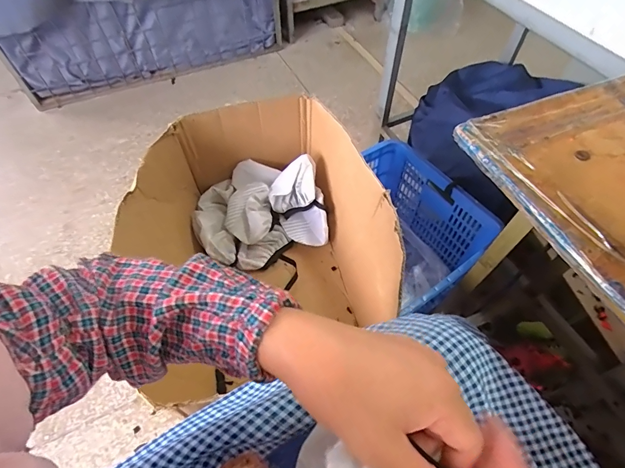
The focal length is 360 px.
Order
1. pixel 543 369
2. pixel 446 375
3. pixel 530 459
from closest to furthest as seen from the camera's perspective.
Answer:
1. pixel 446 375
2. pixel 530 459
3. pixel 543 369

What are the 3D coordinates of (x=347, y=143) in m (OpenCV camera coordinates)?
(0.069, -0.178, 0.714)

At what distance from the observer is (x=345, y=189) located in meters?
0.775

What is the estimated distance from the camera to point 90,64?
5.802 ft

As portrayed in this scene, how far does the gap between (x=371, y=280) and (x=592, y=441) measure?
0.755m

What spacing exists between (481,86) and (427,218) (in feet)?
1.722

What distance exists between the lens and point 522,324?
1018 mm

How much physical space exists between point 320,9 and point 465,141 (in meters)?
2.051

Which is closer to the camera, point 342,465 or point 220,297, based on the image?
point 342,465

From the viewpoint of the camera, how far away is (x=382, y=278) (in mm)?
693

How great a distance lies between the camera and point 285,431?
320 mm

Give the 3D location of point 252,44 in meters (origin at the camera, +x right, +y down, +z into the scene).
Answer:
(-0.316, -0.999, 1.912)

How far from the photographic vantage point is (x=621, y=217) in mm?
333

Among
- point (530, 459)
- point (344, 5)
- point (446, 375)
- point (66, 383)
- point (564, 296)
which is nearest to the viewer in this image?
point (446, 375)

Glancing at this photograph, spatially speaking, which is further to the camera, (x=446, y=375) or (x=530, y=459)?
(x=530, y=459)

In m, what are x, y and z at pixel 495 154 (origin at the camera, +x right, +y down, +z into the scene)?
(0.191, -0.083, 0.380)

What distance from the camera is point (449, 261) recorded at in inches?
43.13

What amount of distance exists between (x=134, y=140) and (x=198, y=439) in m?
1.510

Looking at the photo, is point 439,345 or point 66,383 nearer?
point 66,383

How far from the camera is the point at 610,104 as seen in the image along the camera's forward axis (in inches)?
16.89

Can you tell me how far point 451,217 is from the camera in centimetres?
101.8

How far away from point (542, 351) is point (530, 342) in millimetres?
41

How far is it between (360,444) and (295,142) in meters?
0.742
